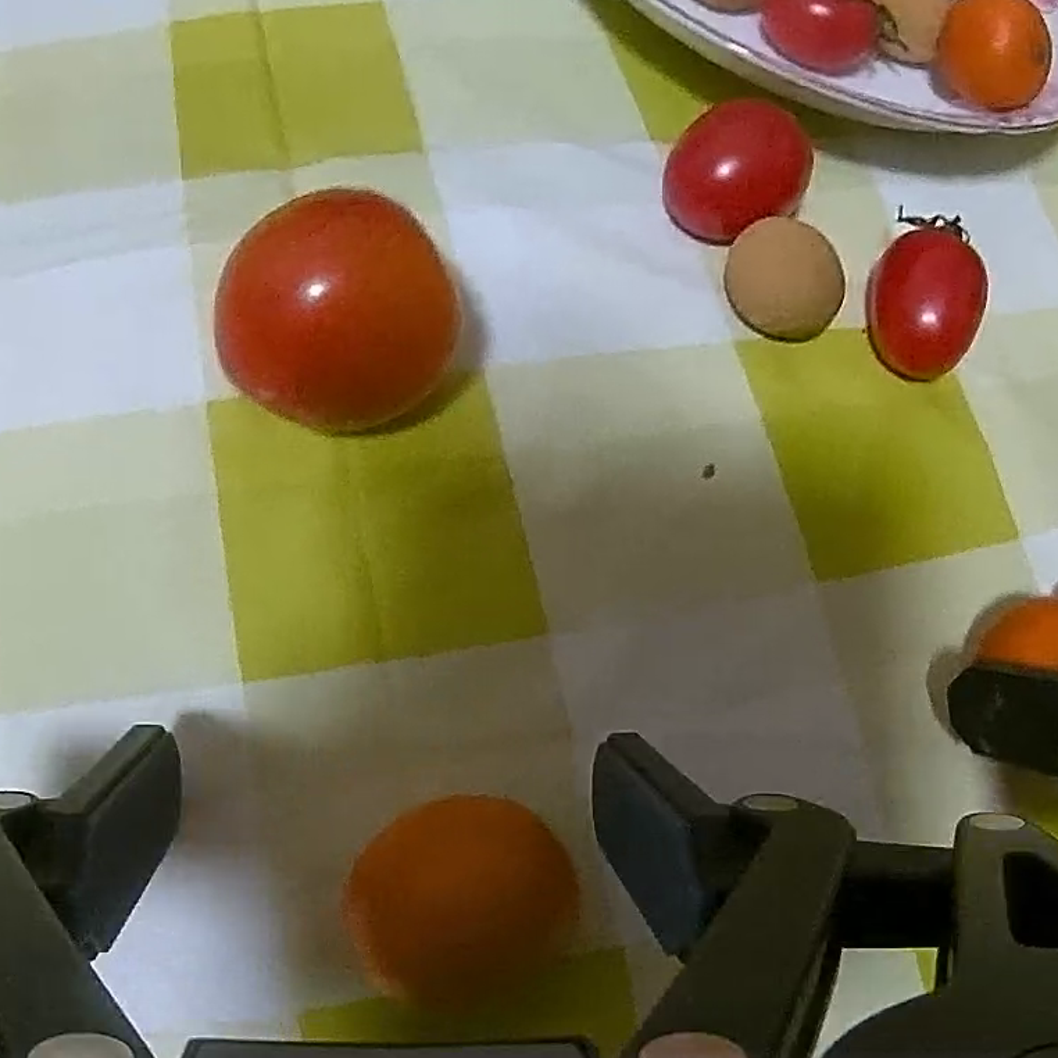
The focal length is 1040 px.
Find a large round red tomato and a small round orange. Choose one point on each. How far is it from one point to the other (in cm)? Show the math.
Large round red tomato: pixel (338, 308), depth ~ 17.0 cm
Small round orange: pixel (460, 903), depth ~ 14.6 cm
Gap across the image ~ 9.3 cm
Depth gap = 17.0 - 14.6 = 2.4 cm
Straight-line distance = sqrt(gap across the image**2 + depth gap**2) = sqrt(9.3**2 + 2.4**2) = 9.6 cm
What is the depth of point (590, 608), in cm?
18.9
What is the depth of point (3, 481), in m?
0.190
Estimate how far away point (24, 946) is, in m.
0.075
